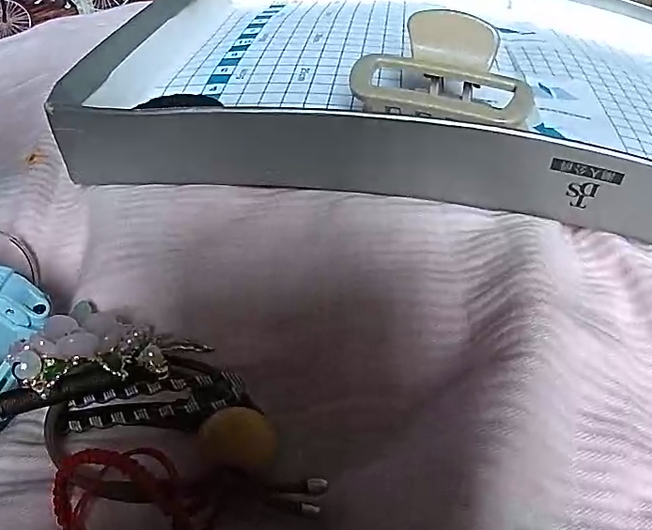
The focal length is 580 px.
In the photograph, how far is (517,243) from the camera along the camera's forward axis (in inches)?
6.63

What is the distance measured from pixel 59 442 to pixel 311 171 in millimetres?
114

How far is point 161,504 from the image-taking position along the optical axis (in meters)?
0.11

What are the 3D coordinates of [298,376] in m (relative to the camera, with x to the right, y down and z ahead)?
(-0.007, 0.028, 0.142)

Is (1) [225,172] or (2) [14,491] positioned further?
(1) [225,172]

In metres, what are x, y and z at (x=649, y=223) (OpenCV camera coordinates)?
(0.108, -0.021, 0.171)

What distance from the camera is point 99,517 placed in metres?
0.11

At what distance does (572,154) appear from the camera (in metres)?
0.16

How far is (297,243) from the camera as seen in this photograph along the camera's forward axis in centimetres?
18.0

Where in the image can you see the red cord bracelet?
(152, 491)

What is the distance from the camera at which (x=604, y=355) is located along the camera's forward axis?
0.14 meters

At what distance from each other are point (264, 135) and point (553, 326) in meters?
0.10

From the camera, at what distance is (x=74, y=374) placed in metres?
0.13

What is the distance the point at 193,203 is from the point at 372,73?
0.08 metres

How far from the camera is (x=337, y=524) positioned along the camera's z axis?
110 millimetres

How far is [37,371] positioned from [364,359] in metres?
0.08

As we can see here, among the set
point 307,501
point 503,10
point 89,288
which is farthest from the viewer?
point 503,10

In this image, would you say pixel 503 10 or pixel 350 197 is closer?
pixel 350 197
